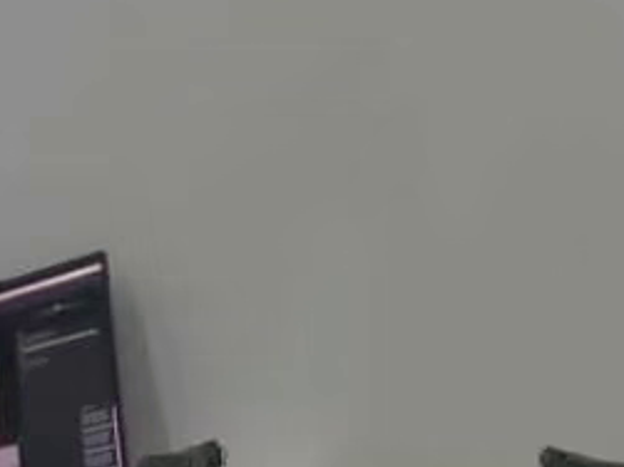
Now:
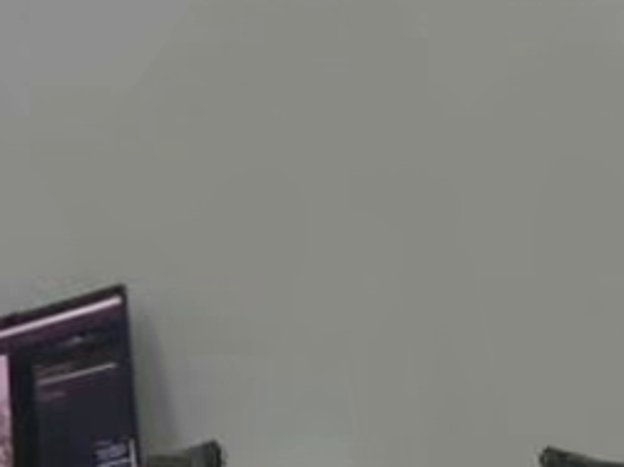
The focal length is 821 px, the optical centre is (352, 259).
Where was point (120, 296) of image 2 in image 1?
[101, 263]
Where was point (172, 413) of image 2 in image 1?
[156, 381]
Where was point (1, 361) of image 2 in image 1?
out of view
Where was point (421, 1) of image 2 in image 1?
out of view
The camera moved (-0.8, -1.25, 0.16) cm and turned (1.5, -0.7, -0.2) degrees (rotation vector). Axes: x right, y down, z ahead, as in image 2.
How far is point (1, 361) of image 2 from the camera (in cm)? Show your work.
Same point in image 1: out of view, so can't triangulate
Depth by eye ≈ 90.0 cm
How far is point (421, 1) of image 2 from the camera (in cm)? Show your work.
Same point in image 1: out of view, so can't triangulate
Depth by eye ≈ 77.8 cm
